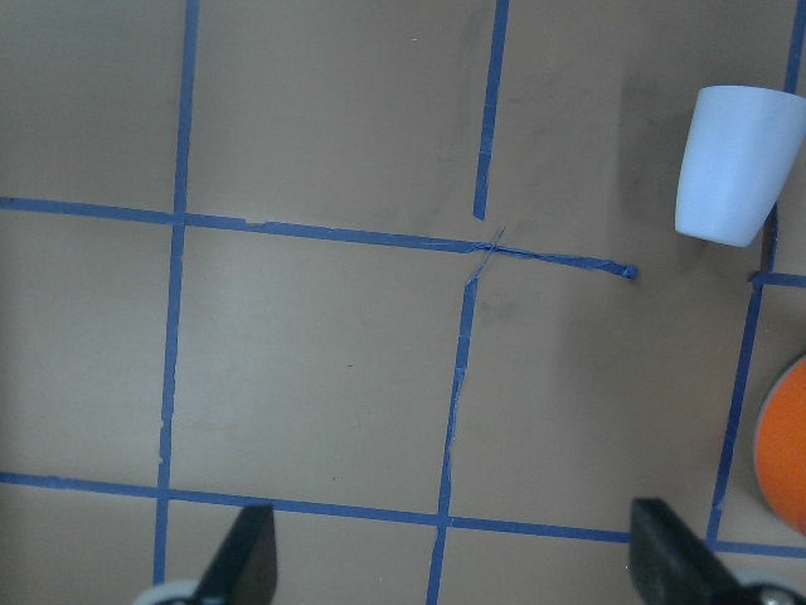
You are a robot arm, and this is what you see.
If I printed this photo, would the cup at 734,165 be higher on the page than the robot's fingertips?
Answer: Yes.
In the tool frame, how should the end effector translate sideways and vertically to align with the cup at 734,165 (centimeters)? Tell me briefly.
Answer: It's 22 centimeters right and 13 centimeters up.
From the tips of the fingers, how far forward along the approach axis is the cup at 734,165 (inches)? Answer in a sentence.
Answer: Counting only the direction the gripper points, the cup at 734,165 is ahead of the jaw tips by 11 inches.
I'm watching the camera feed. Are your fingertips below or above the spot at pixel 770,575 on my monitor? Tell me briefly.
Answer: In the photo, the fingertips are above the spot at pixel 770,575.
